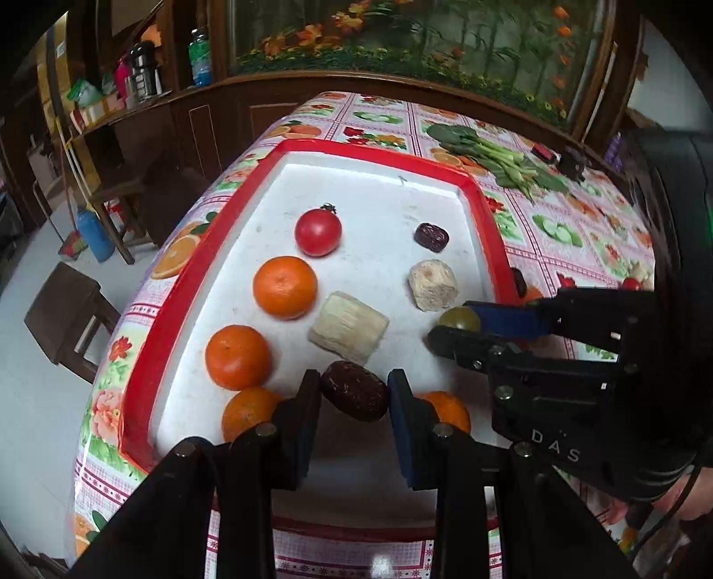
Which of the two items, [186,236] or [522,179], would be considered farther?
[522,179]

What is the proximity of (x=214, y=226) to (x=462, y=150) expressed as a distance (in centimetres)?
35.0

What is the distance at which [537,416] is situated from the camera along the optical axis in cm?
6.6

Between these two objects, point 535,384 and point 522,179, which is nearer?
point 535,384

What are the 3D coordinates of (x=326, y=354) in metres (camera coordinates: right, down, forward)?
(-0.014, 0.026, 0.149)

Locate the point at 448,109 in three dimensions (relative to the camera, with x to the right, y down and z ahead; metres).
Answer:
(0.419, -0.865, 0.915)

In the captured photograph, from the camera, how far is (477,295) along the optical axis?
18.7cm

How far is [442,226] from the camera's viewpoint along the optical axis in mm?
227

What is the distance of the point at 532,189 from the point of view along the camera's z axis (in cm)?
31.0

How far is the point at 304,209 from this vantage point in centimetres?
21.7

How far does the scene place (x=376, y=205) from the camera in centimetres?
23.1

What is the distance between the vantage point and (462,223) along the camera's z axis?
23.4 cm

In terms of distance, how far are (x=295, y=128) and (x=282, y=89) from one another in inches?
36.04

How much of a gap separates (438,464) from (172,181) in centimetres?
108.0

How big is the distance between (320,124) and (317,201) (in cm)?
21.6

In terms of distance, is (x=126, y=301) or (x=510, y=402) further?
(x=126, y=301)

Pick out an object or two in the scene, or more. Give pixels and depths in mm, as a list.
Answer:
- tomato (317, 232): 170 mm
- dark red date (354, 396): 105 mm
- red-rimmed white tray (178, 285): 133 mm

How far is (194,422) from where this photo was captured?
11.8 cm
